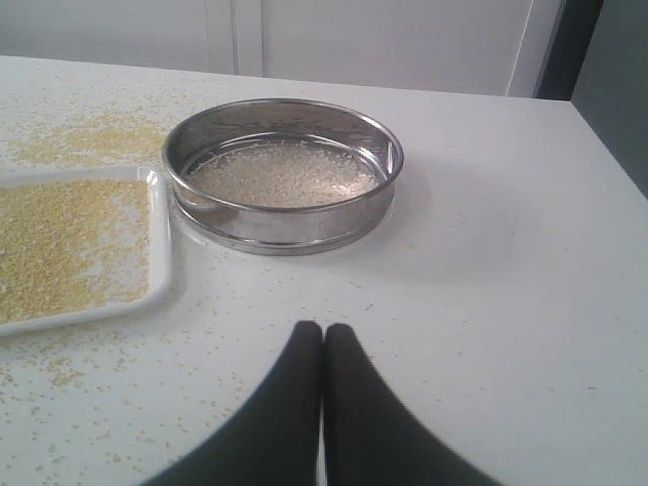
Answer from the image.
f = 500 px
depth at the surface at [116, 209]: 43.2 cm
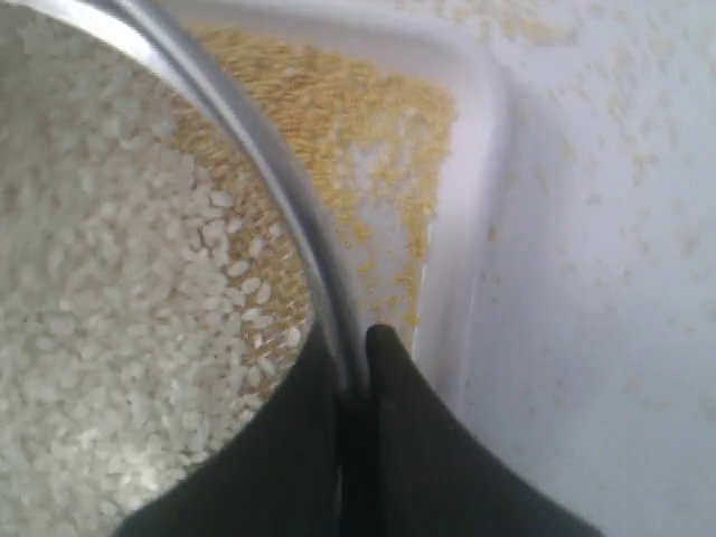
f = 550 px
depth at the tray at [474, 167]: 17.8 cm
